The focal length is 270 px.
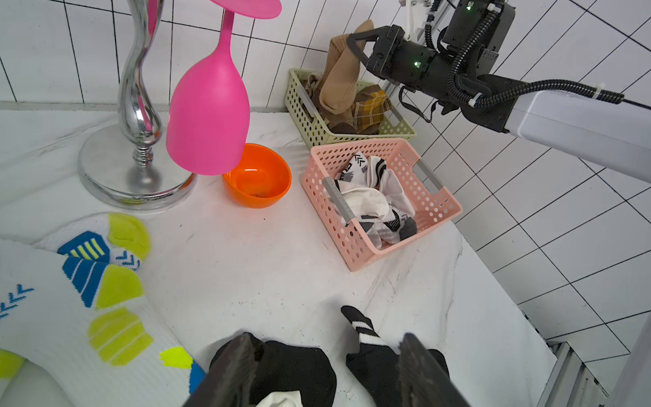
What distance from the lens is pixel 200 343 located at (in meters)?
0.32

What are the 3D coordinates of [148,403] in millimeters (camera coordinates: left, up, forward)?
(173, -182, 270)

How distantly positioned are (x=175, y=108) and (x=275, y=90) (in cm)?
41.7

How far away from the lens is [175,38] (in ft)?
1.47

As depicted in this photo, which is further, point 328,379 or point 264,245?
point 264,245

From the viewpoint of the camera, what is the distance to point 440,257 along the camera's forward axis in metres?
0.60

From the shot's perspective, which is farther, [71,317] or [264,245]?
[264,245]

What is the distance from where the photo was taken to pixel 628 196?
0.51m

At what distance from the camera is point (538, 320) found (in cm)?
65.5

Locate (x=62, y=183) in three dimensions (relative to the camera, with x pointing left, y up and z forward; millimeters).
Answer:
(337, 24, 338)

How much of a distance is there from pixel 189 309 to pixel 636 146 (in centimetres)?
49.8

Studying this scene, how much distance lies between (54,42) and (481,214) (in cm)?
88.4

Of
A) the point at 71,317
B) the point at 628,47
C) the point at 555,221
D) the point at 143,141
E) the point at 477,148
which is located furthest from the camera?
the point at 477,148

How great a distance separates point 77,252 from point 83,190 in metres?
0.09

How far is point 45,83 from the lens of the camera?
1.308 ft

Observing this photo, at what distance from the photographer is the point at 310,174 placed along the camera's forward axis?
0.49m

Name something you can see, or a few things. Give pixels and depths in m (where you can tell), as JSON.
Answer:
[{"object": "tan sock", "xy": [338, 76], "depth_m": 0.557}, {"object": "green basket", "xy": [404, 131]}, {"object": "brown socks", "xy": [371, 108], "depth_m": 0.650}, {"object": "pink basket", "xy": [360, 249], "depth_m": 0.432}]

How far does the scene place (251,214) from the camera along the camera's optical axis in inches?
17.37
